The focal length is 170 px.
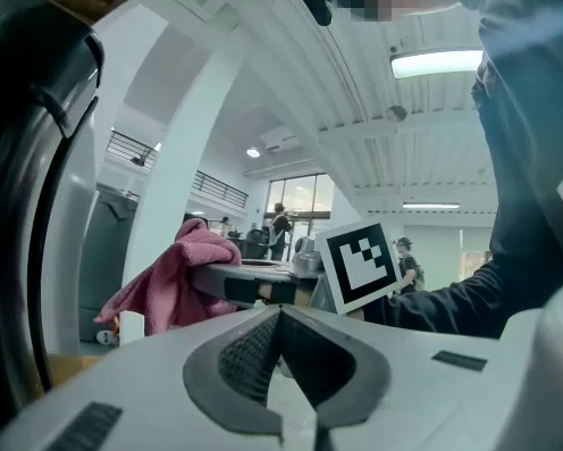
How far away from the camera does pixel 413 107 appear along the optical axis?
1.371 m

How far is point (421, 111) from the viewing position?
4.542 feet

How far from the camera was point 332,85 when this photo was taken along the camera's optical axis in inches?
57.00

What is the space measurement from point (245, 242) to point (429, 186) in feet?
11.663

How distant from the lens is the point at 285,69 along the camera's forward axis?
53.46 inches

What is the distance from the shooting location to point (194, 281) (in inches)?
6.25

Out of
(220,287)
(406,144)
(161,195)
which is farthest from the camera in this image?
(406,144)

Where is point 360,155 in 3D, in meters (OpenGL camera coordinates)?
(1.283, 1.132, -2.512)

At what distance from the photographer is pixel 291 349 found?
0.291 ft

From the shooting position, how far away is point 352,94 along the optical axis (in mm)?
1496

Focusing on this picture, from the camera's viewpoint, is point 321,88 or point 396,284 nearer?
point 396,284

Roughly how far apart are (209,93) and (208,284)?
120.8 cm

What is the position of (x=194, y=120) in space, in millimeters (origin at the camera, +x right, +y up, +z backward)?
(-501, 603, -826)

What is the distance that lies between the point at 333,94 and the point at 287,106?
1.756 feet

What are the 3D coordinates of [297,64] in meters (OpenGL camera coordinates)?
(0.169, 1.560, -1.270)

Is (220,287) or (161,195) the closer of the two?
(220,287)

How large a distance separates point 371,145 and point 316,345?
2.802 meters

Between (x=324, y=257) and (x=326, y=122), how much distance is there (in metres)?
2.394

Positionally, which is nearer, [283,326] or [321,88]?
[283,326]

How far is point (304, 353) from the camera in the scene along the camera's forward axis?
0.080 meters

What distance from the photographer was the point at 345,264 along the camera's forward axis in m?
0.125

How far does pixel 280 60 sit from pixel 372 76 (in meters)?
0.908

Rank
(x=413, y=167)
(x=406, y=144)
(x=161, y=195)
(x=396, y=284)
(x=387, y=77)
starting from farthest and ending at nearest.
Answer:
(x=413, y=167), (x=406, y=144), (x=387, y=77), (x=161, y=195), (x=396, y=284)
